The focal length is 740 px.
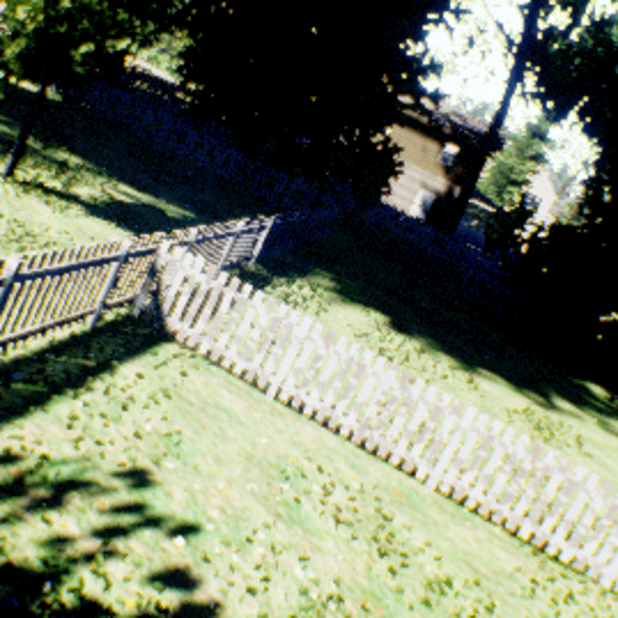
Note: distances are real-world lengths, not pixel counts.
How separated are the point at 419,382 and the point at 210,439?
3044 millimetres

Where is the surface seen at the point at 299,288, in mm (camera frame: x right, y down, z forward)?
(-241, -562, 17415)

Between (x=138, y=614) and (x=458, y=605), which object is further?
(x=458, y=605)

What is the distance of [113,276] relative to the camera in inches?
382

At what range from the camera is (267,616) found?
636cm

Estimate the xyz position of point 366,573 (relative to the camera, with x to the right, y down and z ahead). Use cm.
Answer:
(57, 261, 775)

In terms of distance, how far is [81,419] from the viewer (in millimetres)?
7776

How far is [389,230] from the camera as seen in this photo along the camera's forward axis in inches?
1518

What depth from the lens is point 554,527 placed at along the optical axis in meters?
11.1

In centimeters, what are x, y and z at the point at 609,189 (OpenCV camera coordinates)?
(1046, -426, 2551)

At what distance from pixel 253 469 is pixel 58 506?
263 centimetres

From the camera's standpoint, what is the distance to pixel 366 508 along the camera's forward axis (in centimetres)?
900

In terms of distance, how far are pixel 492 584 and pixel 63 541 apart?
5058 millimetres

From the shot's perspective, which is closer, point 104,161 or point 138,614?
point 138,614

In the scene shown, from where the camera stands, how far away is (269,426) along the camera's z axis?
386 inches

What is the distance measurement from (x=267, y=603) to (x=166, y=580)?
3.06 feet

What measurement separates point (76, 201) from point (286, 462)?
29.0ft

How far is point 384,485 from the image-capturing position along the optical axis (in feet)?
32.2

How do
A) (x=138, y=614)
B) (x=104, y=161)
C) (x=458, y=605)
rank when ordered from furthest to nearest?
1. (x=104, y=161)
2. (x=458, y=605)
3. (x=138, y=614)

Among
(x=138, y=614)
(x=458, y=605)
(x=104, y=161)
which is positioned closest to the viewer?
(x=138, y=614)

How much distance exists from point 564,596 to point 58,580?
20.9 feet

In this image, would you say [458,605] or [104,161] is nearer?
[458,605]

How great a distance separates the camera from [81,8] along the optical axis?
505 inches
